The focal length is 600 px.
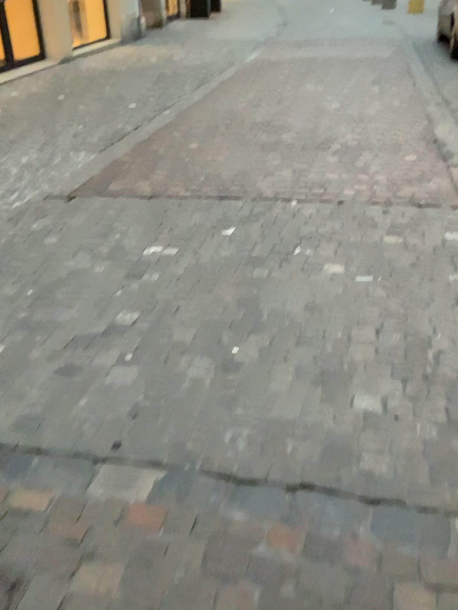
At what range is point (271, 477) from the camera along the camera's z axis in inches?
67.7

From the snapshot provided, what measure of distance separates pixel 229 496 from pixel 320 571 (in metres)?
0.32

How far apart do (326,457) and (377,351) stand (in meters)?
0.60

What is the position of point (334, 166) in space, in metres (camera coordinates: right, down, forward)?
(0.75, -0.98, 4.20)

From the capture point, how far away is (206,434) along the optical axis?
1884mm

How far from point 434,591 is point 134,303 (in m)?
1.64

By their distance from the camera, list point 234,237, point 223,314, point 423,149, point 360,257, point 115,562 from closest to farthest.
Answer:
point 115,562, point 223,314, point 360,257, point 234,237, point 423,149

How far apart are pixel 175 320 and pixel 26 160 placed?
9.27 ft

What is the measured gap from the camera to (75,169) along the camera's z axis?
14.6 ft

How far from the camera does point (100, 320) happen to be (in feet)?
8.25

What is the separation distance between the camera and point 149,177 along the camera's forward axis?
4.23 meters

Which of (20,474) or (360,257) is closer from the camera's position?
(20,474)

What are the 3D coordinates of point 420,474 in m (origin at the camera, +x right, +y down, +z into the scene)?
(0.54, 0.48, 1.72)

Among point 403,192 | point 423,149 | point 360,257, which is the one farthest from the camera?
point 423,149

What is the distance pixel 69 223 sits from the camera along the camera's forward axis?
3.57 meters

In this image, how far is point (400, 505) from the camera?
1.62 meters

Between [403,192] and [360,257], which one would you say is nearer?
[360,257]

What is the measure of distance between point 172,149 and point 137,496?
345 centimetres

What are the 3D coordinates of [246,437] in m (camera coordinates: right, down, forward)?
(0.05, 0.40, 1.87)

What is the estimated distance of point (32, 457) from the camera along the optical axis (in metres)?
1.82

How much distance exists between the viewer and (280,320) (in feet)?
8.05

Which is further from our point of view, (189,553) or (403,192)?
(403,192)

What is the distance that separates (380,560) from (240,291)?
1.41m
